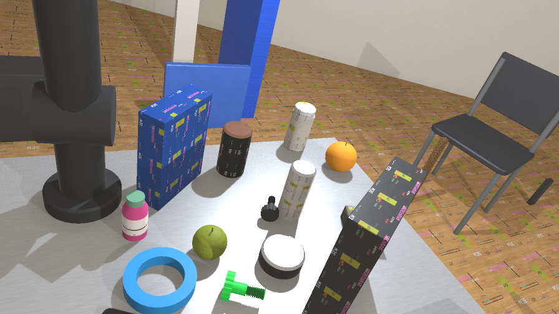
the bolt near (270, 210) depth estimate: 79.5 centimetres.
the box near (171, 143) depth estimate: 69.9 centimetres.
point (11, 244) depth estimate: 63.6 centimetres.
